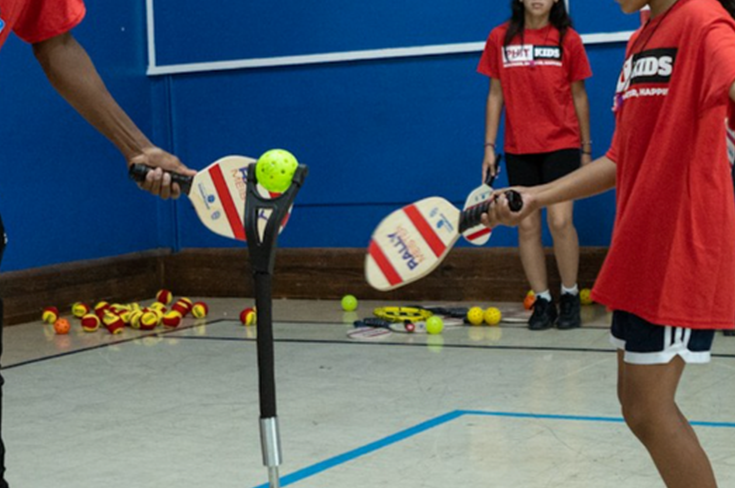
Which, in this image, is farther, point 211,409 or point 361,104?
point 361,104

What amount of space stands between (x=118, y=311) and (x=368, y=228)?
5.96ft

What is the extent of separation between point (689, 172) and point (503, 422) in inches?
94.4

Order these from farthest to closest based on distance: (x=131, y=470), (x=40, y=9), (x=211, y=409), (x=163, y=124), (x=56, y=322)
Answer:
(x=163, y=124) → (x=56, y=322) → (x=211, y=409) → (x=131, y=470) → (x=40, y=9)

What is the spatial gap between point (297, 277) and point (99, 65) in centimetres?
197

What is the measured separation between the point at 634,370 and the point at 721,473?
1468 mm

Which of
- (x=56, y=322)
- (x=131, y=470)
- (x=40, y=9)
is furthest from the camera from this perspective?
(x=56, y=322)

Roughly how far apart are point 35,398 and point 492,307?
3253 millimetres

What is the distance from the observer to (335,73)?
9.65 metres

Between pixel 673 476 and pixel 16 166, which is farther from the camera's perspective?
pixel 16 166

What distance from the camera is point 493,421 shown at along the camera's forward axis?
5664 millimetres

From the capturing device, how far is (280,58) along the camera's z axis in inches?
386

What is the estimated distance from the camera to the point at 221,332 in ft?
27.7

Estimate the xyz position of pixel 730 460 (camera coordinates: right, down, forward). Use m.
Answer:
(1.19, 0.71, 4.94)

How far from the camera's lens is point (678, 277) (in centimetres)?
338

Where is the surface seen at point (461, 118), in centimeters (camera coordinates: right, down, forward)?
(59, -79, 927)

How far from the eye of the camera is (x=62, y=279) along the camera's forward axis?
9.39 meters

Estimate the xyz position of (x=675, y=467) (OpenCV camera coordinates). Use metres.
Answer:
(0.70, 0.51, 3.45)

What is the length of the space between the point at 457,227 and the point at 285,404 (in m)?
2.74

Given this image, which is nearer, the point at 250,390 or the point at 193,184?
the point at 193,184

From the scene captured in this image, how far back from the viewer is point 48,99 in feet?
30.8

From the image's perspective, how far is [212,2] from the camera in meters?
10.0

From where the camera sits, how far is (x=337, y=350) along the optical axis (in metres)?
7.68
